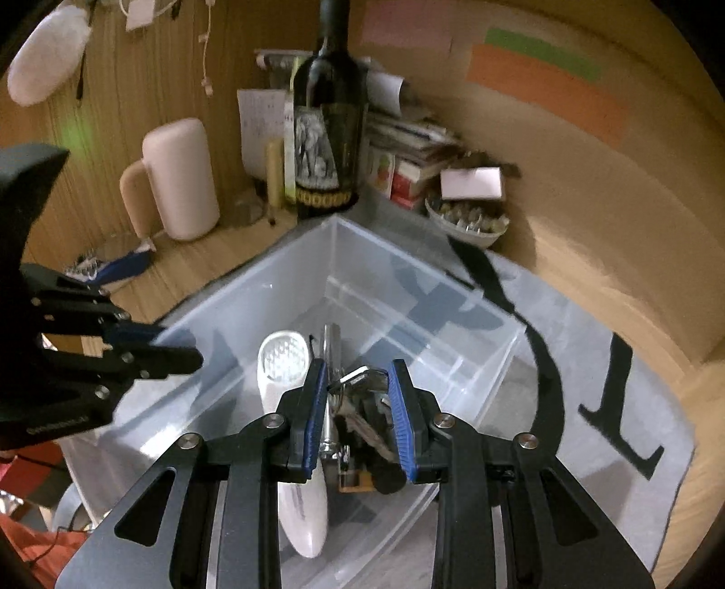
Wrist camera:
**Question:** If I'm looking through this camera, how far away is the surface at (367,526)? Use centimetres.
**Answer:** Close to 13.7 centimetres.

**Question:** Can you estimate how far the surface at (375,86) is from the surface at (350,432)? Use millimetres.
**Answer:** Estimated: 312 millimetres.

